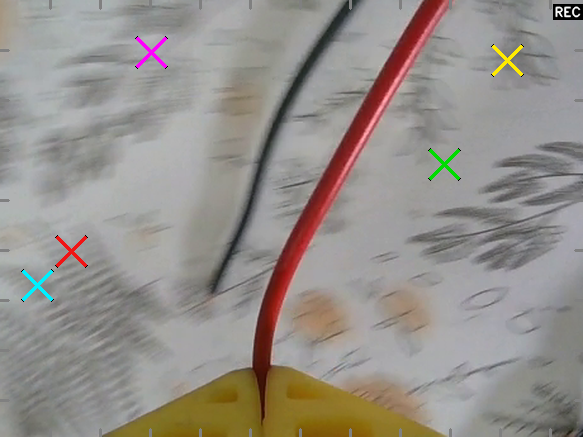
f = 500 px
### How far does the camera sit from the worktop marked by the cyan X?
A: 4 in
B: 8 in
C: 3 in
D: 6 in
B: 8 in

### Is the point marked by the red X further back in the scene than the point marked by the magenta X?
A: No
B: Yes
B: Yes

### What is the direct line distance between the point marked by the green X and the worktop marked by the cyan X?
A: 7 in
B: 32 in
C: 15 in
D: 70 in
A: 7 in

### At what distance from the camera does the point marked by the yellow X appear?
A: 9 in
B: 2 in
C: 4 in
C: 4 in

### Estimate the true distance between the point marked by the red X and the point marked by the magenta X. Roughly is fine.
3 in.

